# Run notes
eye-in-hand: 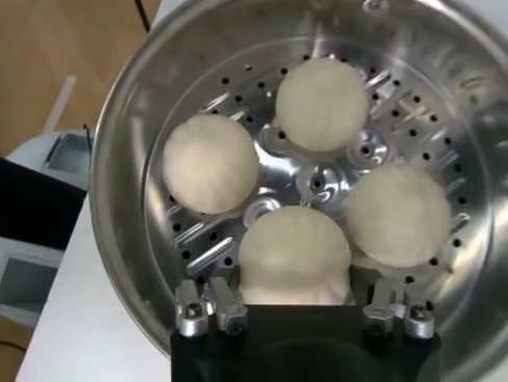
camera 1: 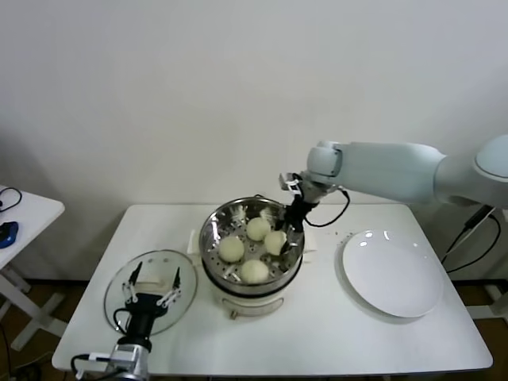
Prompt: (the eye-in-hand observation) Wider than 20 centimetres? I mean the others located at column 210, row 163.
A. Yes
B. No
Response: B.

